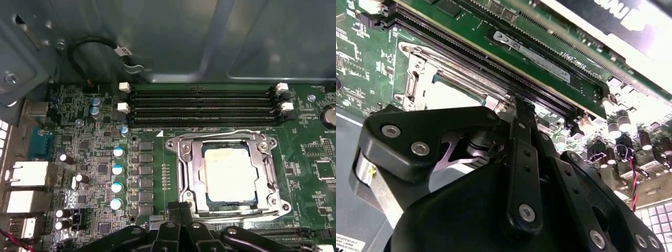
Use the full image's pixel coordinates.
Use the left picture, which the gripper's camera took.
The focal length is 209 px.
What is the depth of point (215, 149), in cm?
17.8
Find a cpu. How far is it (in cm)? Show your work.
Location: (229, 175)
Edge pixels: (200, 176), (257, 173)
Size in pixels = √((257 − 200)² + (176 − 173)²) = 57 px
Real size ≈ 4.8 cm
Distance = focal length × real size ÷ size in pixels = 209 × 4.8 ÷ 57 = 17.6 cm
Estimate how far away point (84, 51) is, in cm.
16.0
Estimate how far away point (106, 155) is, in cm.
17.9
